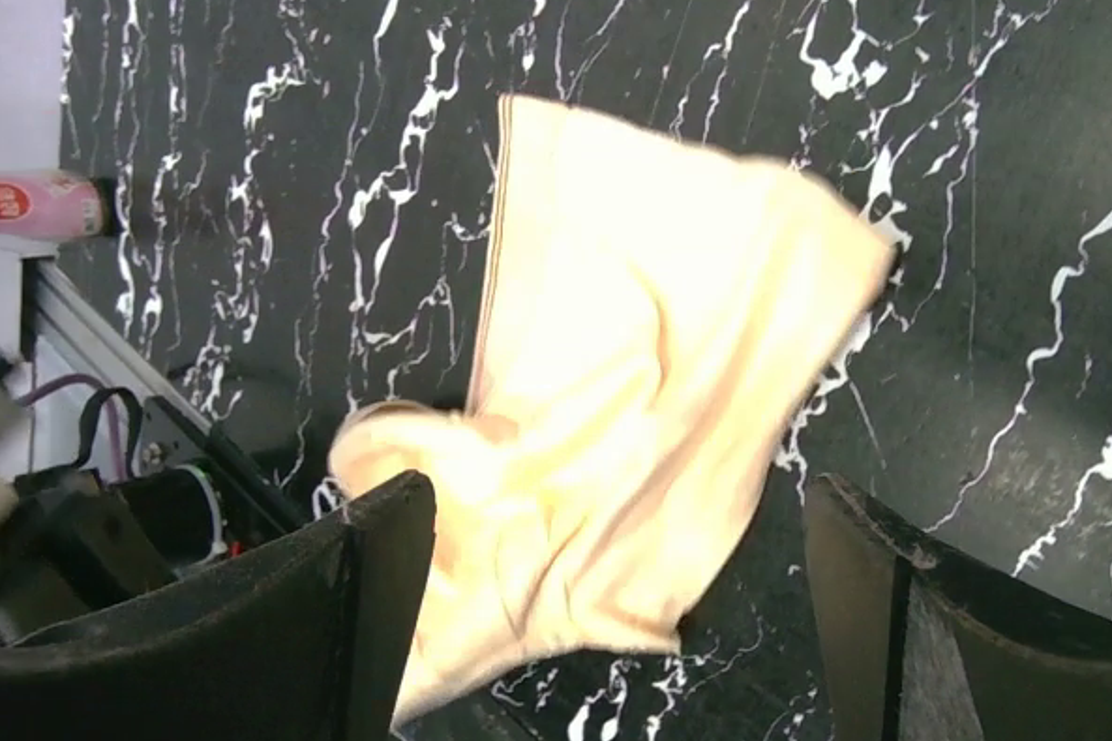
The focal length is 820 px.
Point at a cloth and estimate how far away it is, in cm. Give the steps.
Pixel: (687, 267)
Endpoints: (443, 703), (712, 149)
Size in pixels = sqrt((712 - 443)^2 + (703 - 149)^2) = 616 px
Real size: about 24.4 cm
Depth = focal length * real size / size in pixels = 820 * 24.4 / 616 = 32.5 cm
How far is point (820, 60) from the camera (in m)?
0.263
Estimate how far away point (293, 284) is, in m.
0.450
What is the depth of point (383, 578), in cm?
12.0
